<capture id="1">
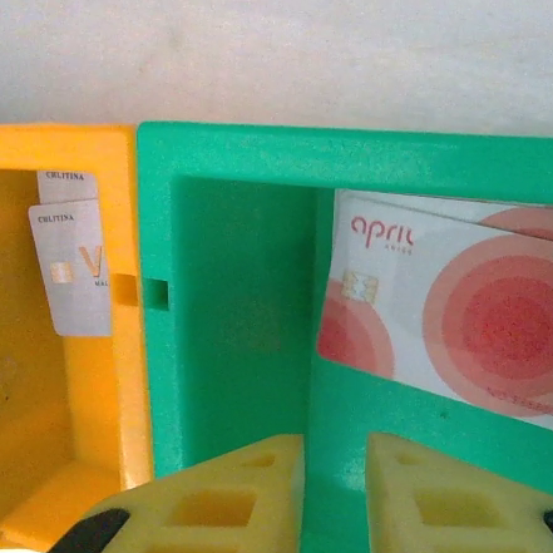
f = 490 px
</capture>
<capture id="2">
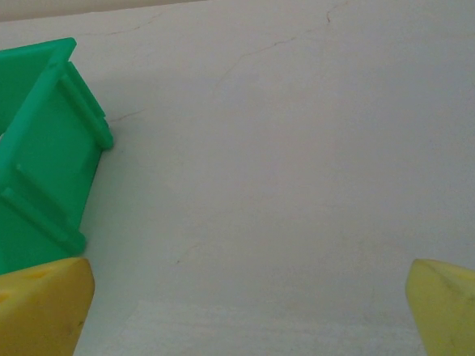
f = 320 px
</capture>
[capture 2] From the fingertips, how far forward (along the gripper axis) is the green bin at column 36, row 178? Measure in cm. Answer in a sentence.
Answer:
In the gripper's forward direction, the gap from the tips to the green bin at column 36, row 178 measures 7.4 centimetres.
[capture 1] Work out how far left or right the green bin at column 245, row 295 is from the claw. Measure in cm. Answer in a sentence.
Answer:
The arm's lateral step to align the jaws with the green bin at column 245, row 295 is 2.3 centimetres to the left.
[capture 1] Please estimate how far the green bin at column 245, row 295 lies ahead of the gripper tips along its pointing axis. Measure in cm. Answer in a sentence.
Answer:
Projected onto the approach axis, the distance from the fingertips to the green bin at column 245, row 295 comes to 4.4 centimetres.
